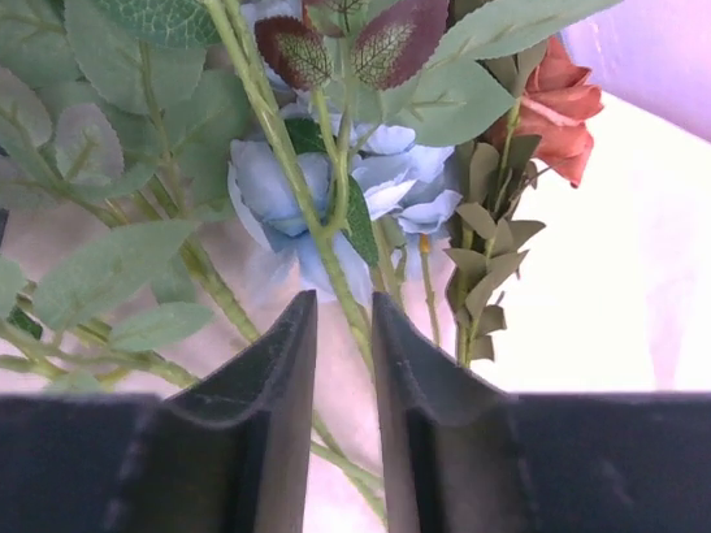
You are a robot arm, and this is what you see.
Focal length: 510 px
(1) With respect to the gripper, is the rust-brown rose at pixel x=558, y=102 located on the left or on the right?
Solution: right
(2) Still short of the rust-brown rose at pixel x=558, y=102 after the jaws advance 7.5 cm straight ahead?
Solution: no
